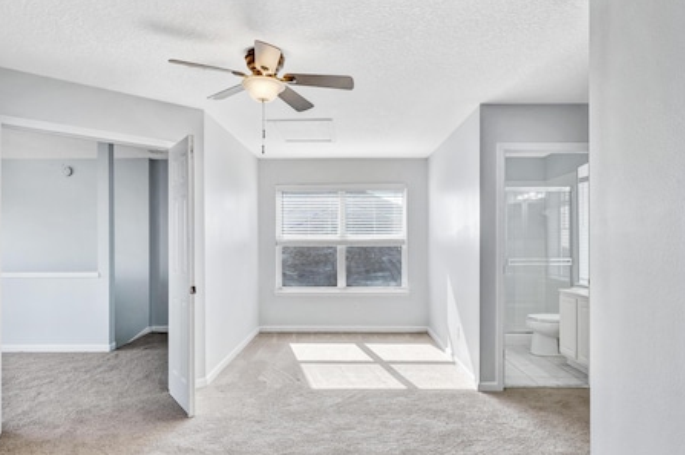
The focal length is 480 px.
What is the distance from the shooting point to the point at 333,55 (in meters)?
3.10

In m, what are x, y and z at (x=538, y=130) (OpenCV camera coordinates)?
(1.71, -0.84, 4.19)

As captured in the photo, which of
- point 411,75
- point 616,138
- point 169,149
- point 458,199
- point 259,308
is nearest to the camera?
point 616,138

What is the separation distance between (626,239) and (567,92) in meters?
2.15

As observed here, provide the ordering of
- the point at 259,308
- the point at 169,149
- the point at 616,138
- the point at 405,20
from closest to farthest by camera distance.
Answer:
the point at 616,138 < the point at 405,20 < the point at 169,149 < the point at 259,308

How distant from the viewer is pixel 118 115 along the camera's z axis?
152 inches

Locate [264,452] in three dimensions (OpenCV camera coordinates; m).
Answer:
(-0.49, 1.40, 2.97)

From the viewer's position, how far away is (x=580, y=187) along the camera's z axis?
5.51m

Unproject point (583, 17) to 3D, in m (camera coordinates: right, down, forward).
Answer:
(1.28, -1.11, 2.56)

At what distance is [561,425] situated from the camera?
341 centimetres

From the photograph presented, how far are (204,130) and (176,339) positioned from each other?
73.6 inches

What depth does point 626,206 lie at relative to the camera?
2.09 meters

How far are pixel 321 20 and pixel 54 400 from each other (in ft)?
12.0

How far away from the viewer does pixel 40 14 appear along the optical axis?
254cm

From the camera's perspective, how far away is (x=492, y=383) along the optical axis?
4.17m

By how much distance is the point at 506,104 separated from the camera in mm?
4183

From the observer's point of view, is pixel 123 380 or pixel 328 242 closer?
pixel 123 380

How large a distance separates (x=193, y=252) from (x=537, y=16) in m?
2.77

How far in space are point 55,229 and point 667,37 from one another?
6.38 meters

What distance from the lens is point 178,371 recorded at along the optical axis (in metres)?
3.84

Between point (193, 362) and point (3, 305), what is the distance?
11.9ft

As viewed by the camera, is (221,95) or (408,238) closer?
(221,95)

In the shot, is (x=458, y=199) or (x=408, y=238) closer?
(x=458, y=199)
